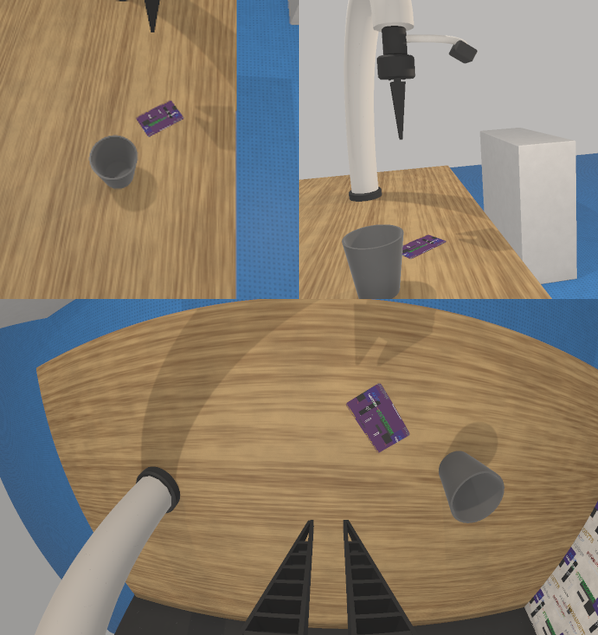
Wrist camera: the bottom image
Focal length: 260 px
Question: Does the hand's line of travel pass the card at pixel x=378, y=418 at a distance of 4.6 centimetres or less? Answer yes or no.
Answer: no

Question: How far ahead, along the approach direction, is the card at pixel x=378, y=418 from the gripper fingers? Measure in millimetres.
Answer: about 189 millimetres

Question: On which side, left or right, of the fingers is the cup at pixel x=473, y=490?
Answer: right

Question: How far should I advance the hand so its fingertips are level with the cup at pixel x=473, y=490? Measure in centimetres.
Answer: about 15.6 centimetres

